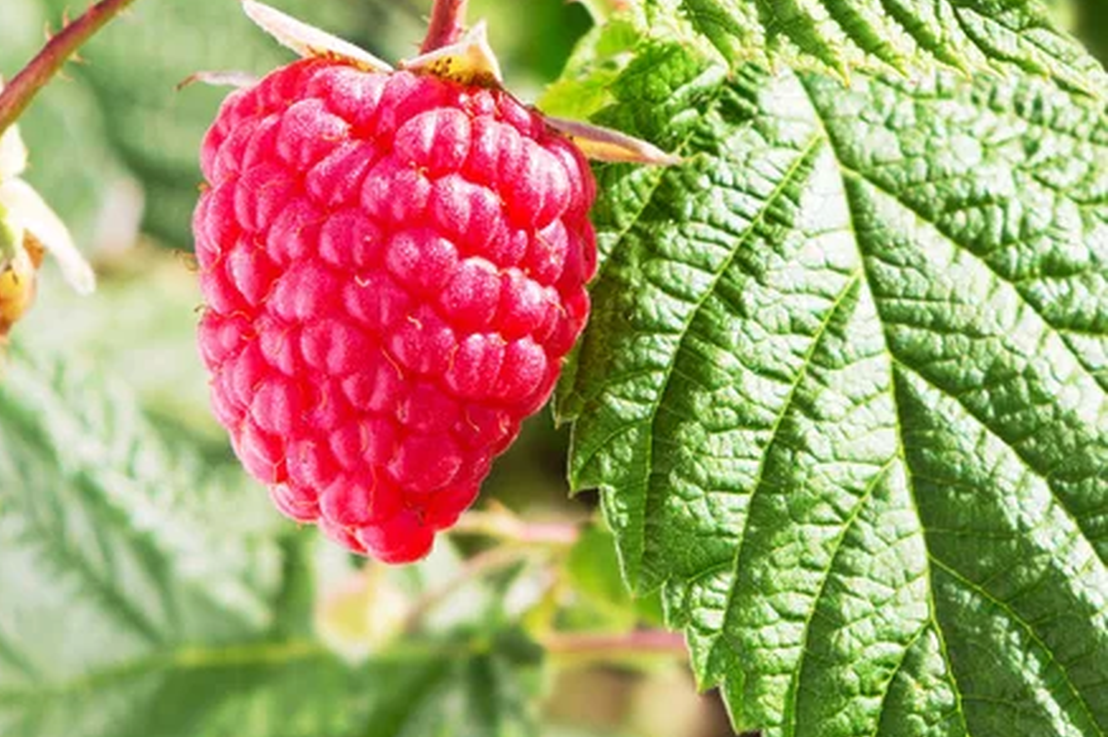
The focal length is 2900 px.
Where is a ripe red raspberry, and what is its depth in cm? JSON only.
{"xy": [384, 292], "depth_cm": 14.1}
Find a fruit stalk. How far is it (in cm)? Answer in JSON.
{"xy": [84, 34], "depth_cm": 14.5}
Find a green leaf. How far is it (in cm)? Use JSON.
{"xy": [886, 495], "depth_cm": 14.7}
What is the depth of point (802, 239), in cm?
15.1
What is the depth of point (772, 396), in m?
0.147
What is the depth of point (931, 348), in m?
0.149
